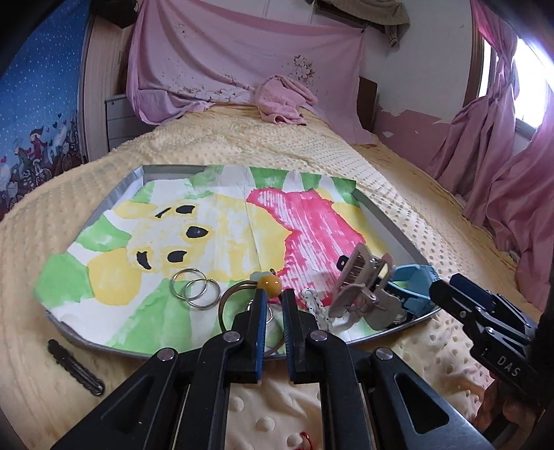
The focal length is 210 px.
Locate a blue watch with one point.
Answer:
[413, 286]

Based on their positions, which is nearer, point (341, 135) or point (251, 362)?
point (251, 362)

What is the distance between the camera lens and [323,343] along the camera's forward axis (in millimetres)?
70

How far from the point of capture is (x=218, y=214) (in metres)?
0.241

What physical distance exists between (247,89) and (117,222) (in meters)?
1.192

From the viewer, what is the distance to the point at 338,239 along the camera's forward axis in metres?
0.258

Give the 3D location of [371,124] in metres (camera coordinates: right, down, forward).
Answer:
(0.813, -0.976, 1.442)

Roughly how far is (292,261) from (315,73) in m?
1.582

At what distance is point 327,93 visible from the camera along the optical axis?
1.247m

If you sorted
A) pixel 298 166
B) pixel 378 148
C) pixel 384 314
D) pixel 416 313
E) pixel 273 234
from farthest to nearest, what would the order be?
pixel 378 148, pixel 298 166, pixel 273 234, pixel 416 313, pixel 384 314

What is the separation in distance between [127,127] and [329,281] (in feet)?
4.442

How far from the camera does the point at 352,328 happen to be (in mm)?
152

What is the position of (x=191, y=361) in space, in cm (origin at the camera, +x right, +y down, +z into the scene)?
(-3.0, 4.3, 6.4)

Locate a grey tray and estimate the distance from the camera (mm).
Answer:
(387, 225), 272 mm

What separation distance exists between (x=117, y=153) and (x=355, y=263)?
50.3 cm

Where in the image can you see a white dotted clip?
(313,303)

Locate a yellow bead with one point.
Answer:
(268,286)

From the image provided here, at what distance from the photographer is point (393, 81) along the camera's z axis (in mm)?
1105

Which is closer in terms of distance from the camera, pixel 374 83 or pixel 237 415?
pixel 237 415

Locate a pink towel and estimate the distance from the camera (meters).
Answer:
(283, 100), 0.917 meters

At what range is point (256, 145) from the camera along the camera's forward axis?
1.722 ft

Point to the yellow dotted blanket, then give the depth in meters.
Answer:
(277, 145), 0.559 meters

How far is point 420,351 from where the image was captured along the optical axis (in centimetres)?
13.8
